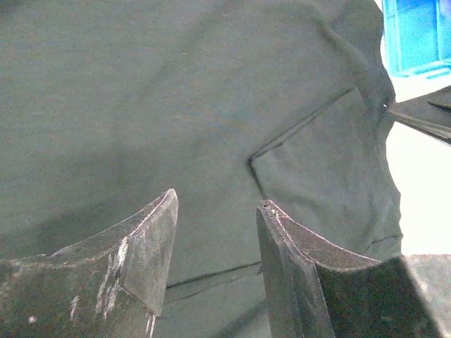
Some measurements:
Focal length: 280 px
**Question:** Say which of the bin at <419, 36> and the black cloth at <177, 105> is closer to the gripper's fingertips.
**Answer:** black cloth

